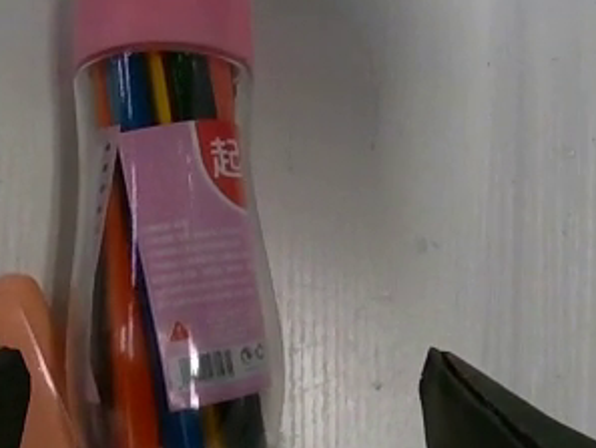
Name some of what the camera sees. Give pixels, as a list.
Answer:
- orange-capped marker [15, 342]

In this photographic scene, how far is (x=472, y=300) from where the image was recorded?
0.745 ft

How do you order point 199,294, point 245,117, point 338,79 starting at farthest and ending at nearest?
point 338,79
point 245,117
point 199,294

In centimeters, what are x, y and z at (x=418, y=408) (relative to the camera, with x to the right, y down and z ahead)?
(3.4, 5.2, 21.9)

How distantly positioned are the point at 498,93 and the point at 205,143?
105 millimetres

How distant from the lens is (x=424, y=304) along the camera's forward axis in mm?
223

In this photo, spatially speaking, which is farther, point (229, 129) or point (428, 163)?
point (428, 163)

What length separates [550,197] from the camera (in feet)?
0.779

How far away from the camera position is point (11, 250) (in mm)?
196

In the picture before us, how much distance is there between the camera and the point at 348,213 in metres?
0.220

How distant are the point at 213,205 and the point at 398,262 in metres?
0.072

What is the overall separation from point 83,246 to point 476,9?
13.8 cm

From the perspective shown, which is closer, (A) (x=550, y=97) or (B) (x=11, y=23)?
(B) (x=11, y=23)

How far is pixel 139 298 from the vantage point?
161 mm

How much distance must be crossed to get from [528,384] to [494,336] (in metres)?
0.018

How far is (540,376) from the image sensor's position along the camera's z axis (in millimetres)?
230

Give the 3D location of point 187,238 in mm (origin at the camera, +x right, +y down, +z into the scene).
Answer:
(-23, 3, 165)

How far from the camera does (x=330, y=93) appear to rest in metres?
0.223
